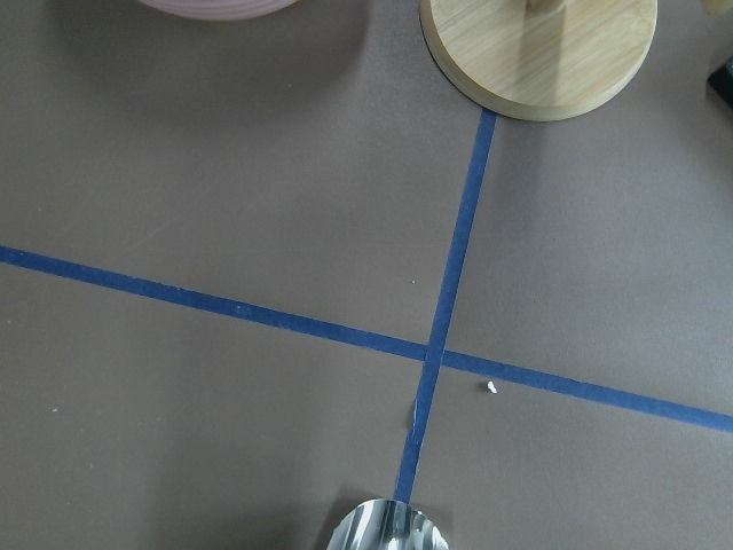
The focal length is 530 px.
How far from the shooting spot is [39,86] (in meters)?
0.33

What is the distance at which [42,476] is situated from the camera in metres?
0.31

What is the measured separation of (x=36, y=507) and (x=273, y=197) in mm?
230

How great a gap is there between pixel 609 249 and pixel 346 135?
0.18 m

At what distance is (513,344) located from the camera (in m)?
0.32

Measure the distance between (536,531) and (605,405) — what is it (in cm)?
8.6

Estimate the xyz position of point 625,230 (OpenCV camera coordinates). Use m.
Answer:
(0.161, -0.027, 0.331)

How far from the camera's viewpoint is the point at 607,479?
0.32m

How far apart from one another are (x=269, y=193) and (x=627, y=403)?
0.25 meters

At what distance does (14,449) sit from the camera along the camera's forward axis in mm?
312

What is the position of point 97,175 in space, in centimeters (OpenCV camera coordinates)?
(-16.6, -6.0, 32.5)

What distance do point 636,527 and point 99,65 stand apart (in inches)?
17.12

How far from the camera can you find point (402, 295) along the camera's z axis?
325 millimetres

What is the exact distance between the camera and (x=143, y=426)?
31.5 centimetres

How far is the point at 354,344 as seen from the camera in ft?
1.06

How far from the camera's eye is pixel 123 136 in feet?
1.07

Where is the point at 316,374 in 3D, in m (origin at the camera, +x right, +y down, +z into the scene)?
(-0.031, 0.061, 0.320)

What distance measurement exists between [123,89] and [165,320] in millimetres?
146
